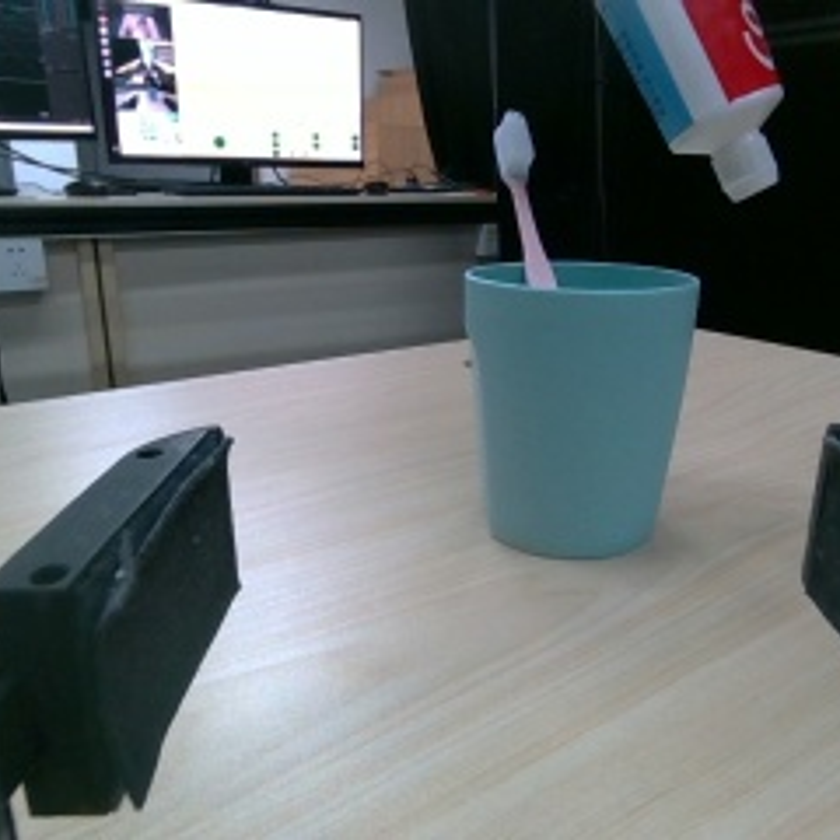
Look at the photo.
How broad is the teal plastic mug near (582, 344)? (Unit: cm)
7.1 centimetres

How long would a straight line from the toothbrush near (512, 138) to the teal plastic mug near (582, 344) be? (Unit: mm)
120 millimetres

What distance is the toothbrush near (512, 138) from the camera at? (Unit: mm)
321 millimetres

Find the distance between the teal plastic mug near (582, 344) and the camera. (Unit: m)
0.250 metres

